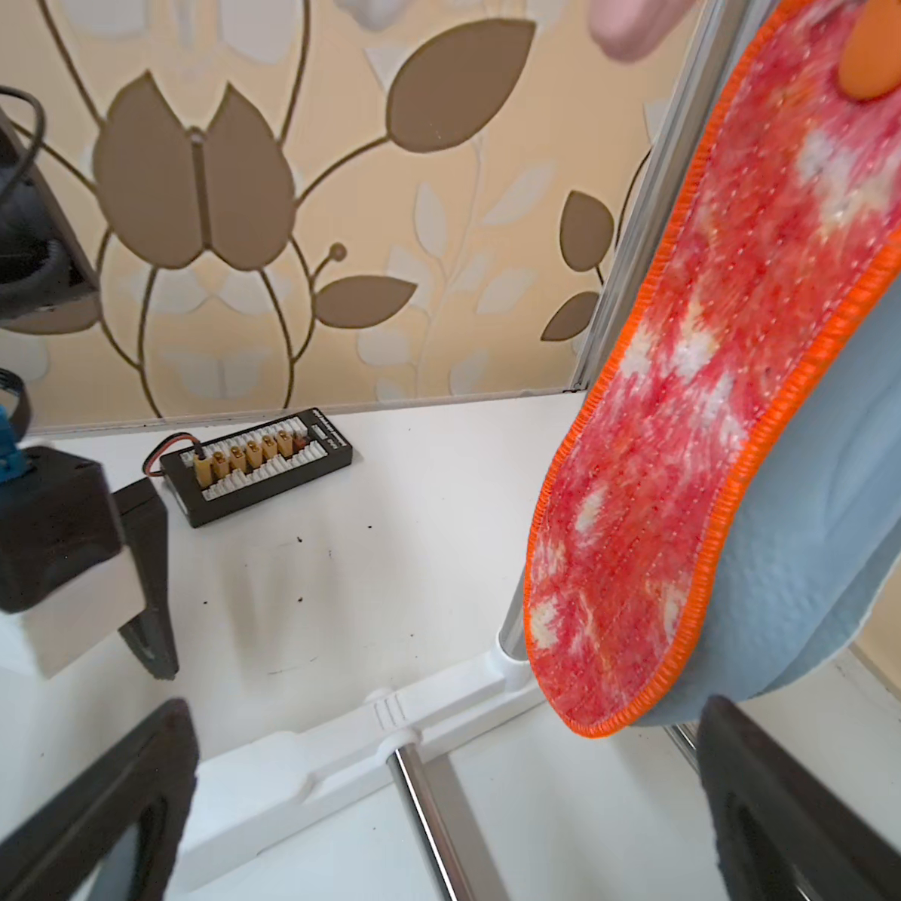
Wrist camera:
[request] Tell me how to nudge the arm so it's aiming right at the insole at (824, 180). Answer in inches.
[reply] right: 3.4 / up: 3.4
[request] Tell me how to nudge the arm so it's aiming right at the orange clip at (894, 32). Answer in inches.
[reply] right: 3.5 / up: 4.4
[request] Would a 5 in advance of the TCP along its approach vector fall short of the insole at (824, 180)? Answer yes or no.
[reply] no
[request] Determine the axial distance between the fingertips and the orange clip at (894, 32). Answer in inches. Just the number.
[reply] 2.5
